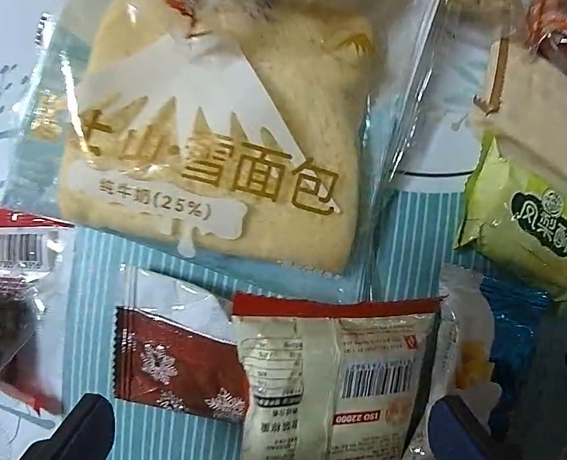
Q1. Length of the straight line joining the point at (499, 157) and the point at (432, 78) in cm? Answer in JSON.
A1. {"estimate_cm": 4.4}

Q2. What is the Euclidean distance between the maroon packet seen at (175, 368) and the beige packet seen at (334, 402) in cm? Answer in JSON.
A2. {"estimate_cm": 6.2}

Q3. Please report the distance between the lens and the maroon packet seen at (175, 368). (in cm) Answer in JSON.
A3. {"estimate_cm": 14.2}

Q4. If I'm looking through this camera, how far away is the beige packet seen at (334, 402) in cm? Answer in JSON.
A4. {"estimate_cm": 11.9}

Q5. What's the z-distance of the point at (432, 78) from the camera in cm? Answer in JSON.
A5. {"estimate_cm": 15.7}

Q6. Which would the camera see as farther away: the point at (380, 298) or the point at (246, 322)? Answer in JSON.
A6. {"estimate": "point at (380, 298)"}

